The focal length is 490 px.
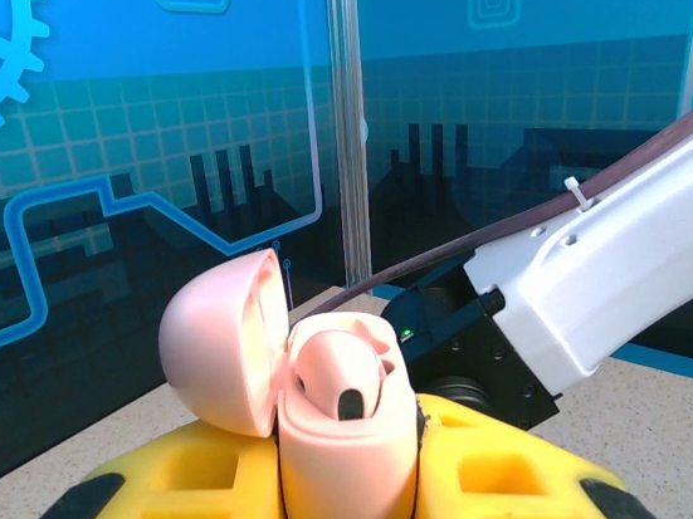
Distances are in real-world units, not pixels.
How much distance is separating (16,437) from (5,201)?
26.2cm

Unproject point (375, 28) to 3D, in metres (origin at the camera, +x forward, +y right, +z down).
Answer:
(0.794, 0.048, -0.382)

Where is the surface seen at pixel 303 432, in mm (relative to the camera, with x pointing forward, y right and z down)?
(65, -6, 23)

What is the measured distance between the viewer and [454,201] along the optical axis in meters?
0.813

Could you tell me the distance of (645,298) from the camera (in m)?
0.192

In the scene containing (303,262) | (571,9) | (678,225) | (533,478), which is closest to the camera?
(533,478)

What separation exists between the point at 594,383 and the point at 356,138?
537 mm

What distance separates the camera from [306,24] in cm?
77.8

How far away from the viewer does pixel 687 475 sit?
47.4cm

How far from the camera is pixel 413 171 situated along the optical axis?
2.761 feet

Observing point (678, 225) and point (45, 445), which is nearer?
point (678, 225)

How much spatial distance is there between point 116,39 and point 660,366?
31.52 inches

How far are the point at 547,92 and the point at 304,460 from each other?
2.343 feet

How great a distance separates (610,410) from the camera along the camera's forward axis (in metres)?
0.567

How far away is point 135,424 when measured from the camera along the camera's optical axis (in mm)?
602

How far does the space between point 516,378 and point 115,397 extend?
1.897 feet

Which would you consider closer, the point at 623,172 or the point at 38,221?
the point at 623,172

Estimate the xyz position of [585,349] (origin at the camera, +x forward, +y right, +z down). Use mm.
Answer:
(197, 96, 36)

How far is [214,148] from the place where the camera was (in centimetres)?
68.6

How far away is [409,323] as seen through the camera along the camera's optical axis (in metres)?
0.229

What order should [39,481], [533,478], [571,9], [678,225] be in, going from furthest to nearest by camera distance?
[571,9] → [39,481] → [678,225] → [533,478]

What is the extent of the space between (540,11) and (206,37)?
0.448 metres

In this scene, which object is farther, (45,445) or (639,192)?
(45,445)
